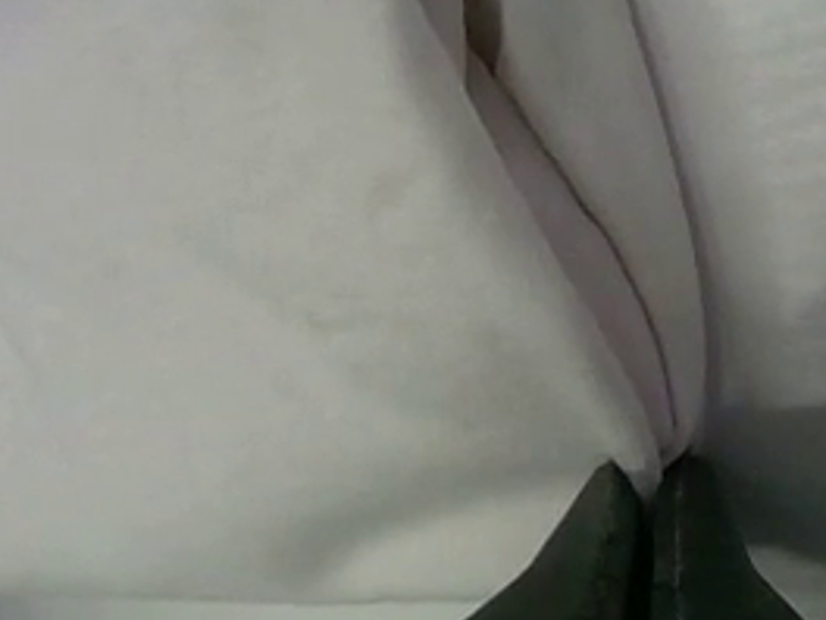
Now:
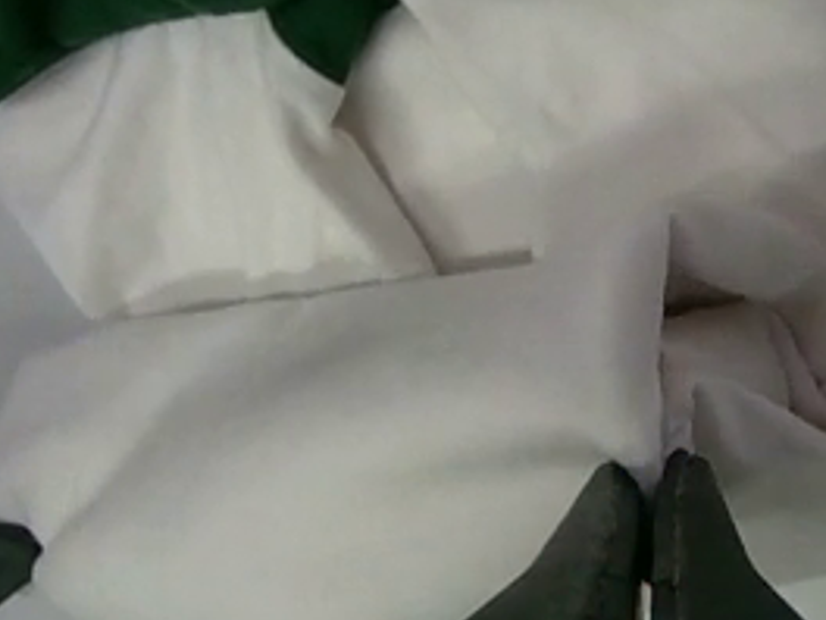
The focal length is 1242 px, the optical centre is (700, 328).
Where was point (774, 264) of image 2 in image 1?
hidden
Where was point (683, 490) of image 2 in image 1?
on the gripper
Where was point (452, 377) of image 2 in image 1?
out of view
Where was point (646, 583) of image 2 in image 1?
on the gripper
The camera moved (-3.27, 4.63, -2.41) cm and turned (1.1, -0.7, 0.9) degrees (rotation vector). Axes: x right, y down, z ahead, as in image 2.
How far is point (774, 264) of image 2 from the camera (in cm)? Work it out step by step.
Match in image 1: hidden, so can't triangulate
Estimated depth ≈ 17.8 cm
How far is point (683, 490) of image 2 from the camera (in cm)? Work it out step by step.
Match in image 1: it moves with the camera, so can't triangulate
Estimated depth ≈ 12.9 cm
